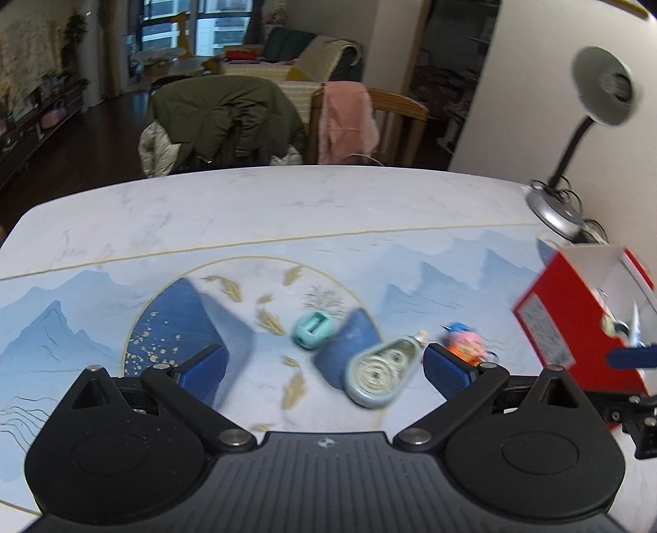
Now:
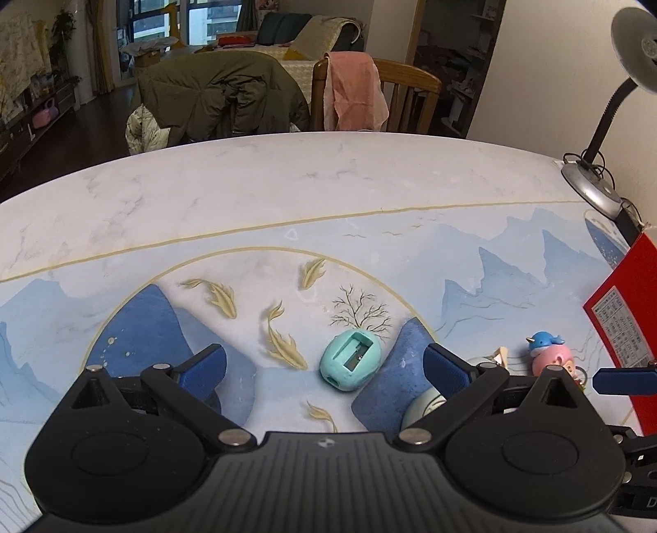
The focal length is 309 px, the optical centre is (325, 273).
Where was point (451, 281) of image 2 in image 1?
[393, 285]
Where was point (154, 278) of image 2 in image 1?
[183, 274]
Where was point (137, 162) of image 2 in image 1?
[162, 184]
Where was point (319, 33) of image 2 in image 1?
[321, 54]
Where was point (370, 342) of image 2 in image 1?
[327, 319]
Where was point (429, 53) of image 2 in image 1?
[428, 72]
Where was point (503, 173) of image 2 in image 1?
[462, 200]
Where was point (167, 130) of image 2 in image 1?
[178, 146]
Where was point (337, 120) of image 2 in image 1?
[331, 144]
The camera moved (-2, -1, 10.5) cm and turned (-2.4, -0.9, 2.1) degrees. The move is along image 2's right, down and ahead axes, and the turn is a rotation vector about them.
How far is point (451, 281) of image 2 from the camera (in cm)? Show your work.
Match in image 1: (393, 285)
Lens distortion: too large to triangulate
Depth by eye ≈ 23.6 cm
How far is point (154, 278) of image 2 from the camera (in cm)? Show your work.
Match in image 1: (183, 274)
Lens distortion: too large to triangulate
Depth by eye ≈ 20.6 cm
